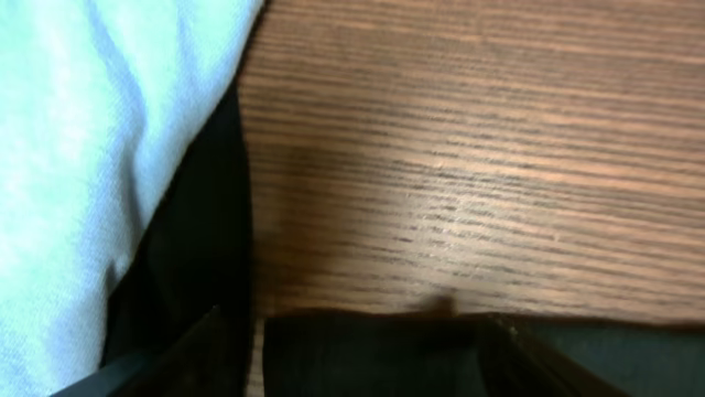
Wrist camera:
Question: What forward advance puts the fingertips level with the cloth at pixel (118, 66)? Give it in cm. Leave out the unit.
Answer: 2.7

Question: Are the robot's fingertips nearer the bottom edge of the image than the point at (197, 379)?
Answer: no

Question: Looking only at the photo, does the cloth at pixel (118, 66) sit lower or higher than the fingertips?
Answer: higher

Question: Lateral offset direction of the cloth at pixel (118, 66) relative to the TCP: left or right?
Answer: left

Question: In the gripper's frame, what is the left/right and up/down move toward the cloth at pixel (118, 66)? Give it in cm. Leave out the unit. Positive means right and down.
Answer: [-6.1, -6.3]

